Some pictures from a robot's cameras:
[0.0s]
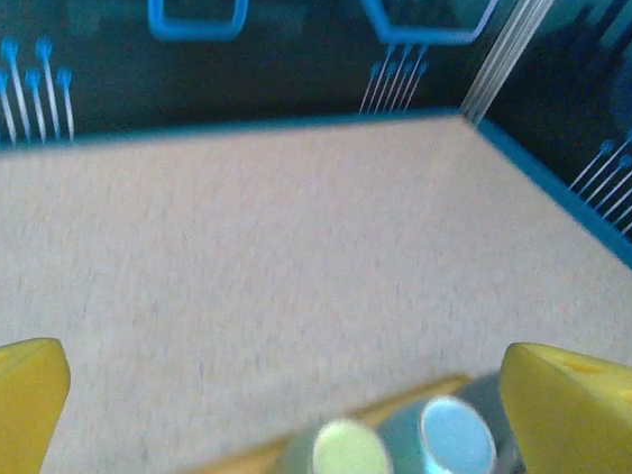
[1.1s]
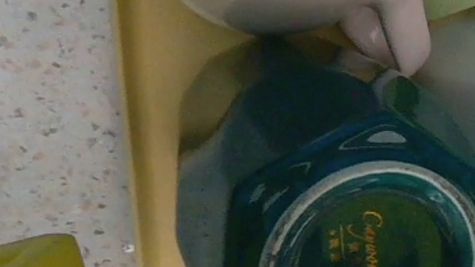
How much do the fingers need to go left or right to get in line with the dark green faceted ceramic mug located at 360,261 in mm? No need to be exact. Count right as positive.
9

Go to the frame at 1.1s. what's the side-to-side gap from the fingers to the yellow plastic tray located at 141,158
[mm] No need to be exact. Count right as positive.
-67

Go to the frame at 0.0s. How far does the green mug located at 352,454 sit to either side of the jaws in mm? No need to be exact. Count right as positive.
47

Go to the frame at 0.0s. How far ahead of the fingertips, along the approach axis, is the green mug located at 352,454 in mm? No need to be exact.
112

